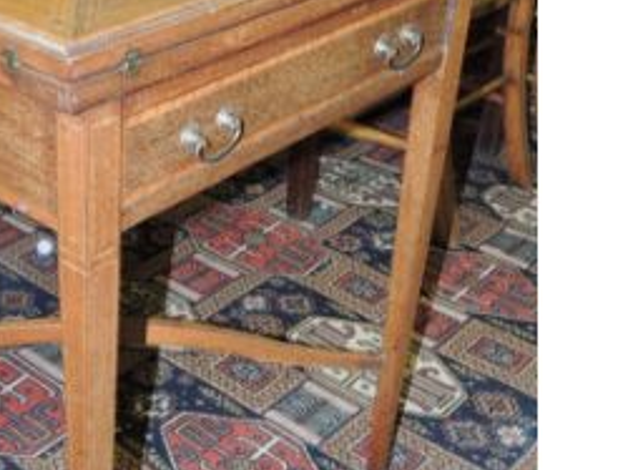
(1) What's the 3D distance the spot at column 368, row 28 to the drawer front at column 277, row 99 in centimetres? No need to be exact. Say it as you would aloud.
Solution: thirteen centimetres
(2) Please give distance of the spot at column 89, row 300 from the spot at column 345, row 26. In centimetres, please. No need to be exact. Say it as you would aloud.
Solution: thirty-eight centimetres
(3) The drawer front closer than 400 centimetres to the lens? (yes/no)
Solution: yes
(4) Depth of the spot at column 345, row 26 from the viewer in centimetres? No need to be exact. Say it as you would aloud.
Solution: one hundred fifty-nine centimetres
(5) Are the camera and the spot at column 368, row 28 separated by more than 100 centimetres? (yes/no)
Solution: yes
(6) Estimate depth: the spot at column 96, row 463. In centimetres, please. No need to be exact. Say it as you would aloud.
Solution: one hundred fifty-nine centimetres
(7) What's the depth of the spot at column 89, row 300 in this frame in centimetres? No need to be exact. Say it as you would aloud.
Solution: one hundred forty-seven centimetres
